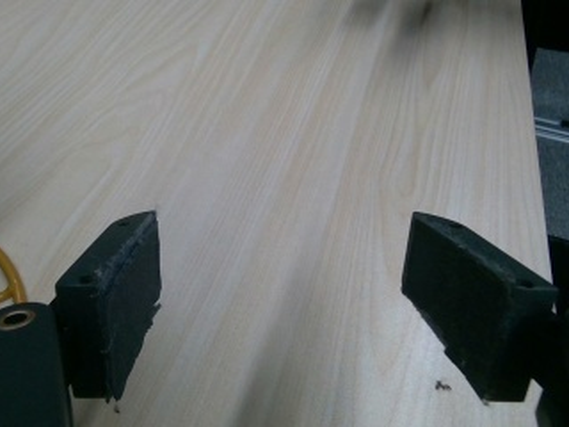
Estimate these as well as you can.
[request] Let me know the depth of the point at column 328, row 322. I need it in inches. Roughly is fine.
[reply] About 7 inches.
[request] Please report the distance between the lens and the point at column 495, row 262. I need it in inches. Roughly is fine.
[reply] It's 3 inches away.
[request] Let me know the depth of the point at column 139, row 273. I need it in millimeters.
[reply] Around 84 millimeters.
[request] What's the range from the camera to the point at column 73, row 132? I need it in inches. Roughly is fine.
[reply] That's 9 inches.
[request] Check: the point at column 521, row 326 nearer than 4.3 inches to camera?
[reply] Yes
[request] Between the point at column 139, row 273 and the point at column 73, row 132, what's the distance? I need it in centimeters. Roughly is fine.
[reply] 18 centimeters
